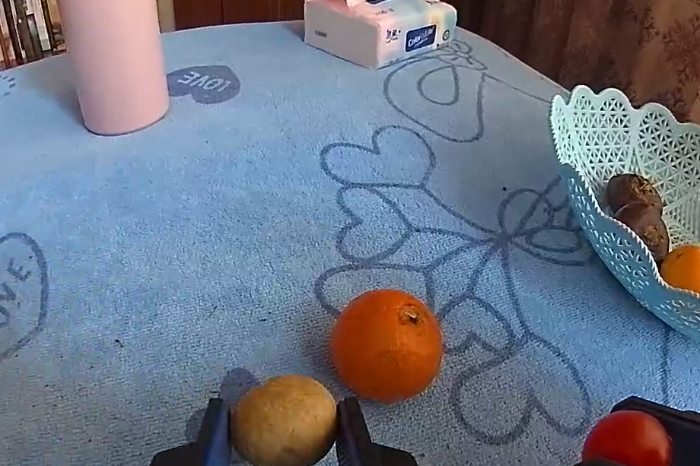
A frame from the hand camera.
(1) To push the brown kiwi-like fruit at (623,189) off the nearer of the photo's left and right edges, which side of it do I poke, left or right?
a. right
b. left
Solution: b.
(2) If the orange at (386,340) and the brown kiwi-like fruit at (623,189) swapped places, which way would the orange at (386,340) have to move across the image, right or left?
a. left
b. right
Solution: b.
(3) Cutting away the image from the bottom up, is the orange at (386,340) gone before the brown kiwi-like fruit at (623,189)?
a. no
b. yes
Solution: b.
(4) Compared with the orange at (386,340), does the brown kiwi-like fruit at (623,189) have more room between it and the photo's top edge?
a. yes
b. no
Solution: b.
